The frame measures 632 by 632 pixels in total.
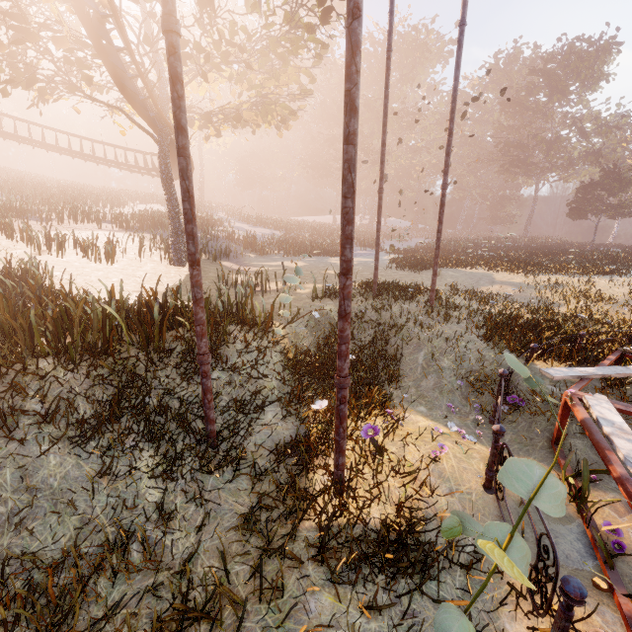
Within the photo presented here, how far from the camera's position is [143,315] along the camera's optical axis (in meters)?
8.52

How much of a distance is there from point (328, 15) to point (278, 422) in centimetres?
1533

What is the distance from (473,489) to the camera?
14.6 ft

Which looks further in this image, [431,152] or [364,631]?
[431,152]

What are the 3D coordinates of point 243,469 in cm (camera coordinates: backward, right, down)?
(-491, -113, 239)

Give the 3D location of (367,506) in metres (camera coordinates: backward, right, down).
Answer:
(-4.04, 0.66, 2.43)

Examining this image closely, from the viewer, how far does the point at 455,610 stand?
7.65 ft

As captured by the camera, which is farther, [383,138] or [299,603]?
[383,138]

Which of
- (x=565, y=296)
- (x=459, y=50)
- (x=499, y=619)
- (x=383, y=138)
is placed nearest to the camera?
(x=499, y=619)

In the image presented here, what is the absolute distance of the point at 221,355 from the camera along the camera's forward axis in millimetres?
6594

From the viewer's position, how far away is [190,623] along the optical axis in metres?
2.98

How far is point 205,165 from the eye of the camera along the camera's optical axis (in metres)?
69.1

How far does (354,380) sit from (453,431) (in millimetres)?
2870

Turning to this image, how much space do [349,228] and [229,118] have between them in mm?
19413

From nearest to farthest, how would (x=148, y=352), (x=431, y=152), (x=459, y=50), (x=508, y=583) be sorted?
(x=508, y=583), (x=148, y=352), (x=459, y=50), (x=431, y=152)

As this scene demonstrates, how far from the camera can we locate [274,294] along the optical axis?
41.7 feet

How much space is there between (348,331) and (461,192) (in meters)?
83.6

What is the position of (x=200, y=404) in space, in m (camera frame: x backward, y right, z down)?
(-5.57, -2.03, 1.56)

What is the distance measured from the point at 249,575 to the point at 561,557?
3746 millimetres

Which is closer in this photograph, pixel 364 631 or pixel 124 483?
pixel 364 631

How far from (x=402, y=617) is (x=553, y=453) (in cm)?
423

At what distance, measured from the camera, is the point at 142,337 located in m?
5.73

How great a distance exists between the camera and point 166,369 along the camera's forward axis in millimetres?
5887
